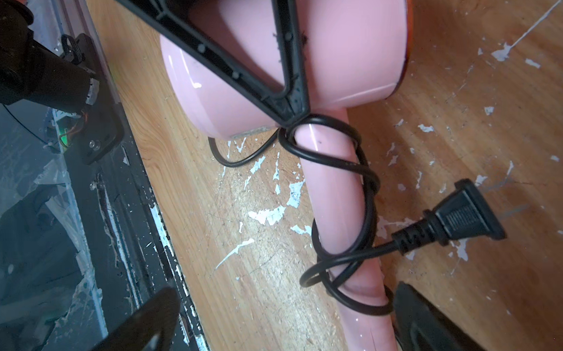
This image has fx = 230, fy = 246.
[request] I need to know: is the pink barrel-shaped hair dryer near (341, 209) nearer the camera than the brown wooden tabletop near (513, 129) is? Yes or no?
[reply] Yes
[request] If I'm looking through this camera, how far away is the spot at pixel (25, 60)? (in centimeters)
[reply] Along the camera's viewing axis, the spot at pixel (25, 60) is 25.8 centimetres out.
[request] What's the camera's distance to the spot at pixel (366, 299)? (in centimeters)
[reply] Relative to the camera, the spot at pixel (366, 299) sits at a depth of 13.7 centimetres.
[request] Find the distance between the spot at pixel (186, 19) and the camera. (in centimeters)
[reply] The range from the camera to the spot at pixel (186, 19) is 8.4 centimetres.
[request] Compared with the spot at pixel (218, 297), is the spot at pixel (68, 301) closer to the camera? Yes or no?
[reply] No
[request] distance camera the spot at pixel (450, 137)
(in centimeters)
[reply] The z-distance from the camera to the spot at pixel (450, 137) is 17.6 centimetres.
[request] How far away does the spot at pixel (198, 170) sit from the point where this was shot? (in centimeters)
[reply] The spot at pixel (198, 170) is at a depth of 25.6 centimetres.
[request] Estimate how far the pink barrel-shaped hair dryer near (341, 209) lies from the spot at pixel (366, 299) in the physical scene. (in centimeters)
[reply] The segment joining the spot at pixel (366, 299) and the pink barrel-shaped hair dryer near (341, 209) has a length of 5.6 centimetres.
